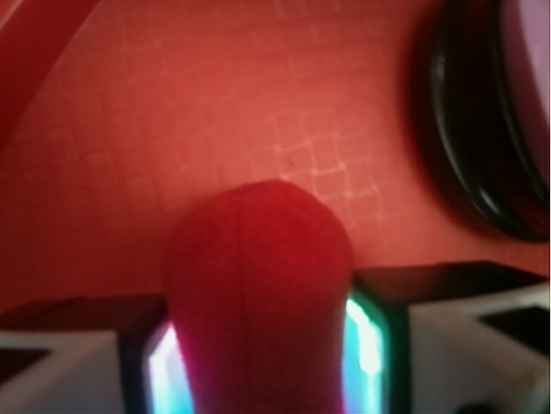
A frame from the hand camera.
[INFO] the spot at pixel (151, 157) depth (from camera): 7.6 cm
[INFO] the spot at pixel (442, 86) distance from viewpoint: 7.4 cm
[INFO] the spot at pixel (300, 84) range from camera: 7.9 cm
[INFO] the spot at pixel (201, 184) distance from lens: 7.7 cm
[INFO] distance the spot at pixel (241, 28) to the spot at pixel (300, 84): 2.3 cm
[INFO] straight-line distance the spot at pixel (218, 79) to the spot at pixel (201, 184): 2.9 cm
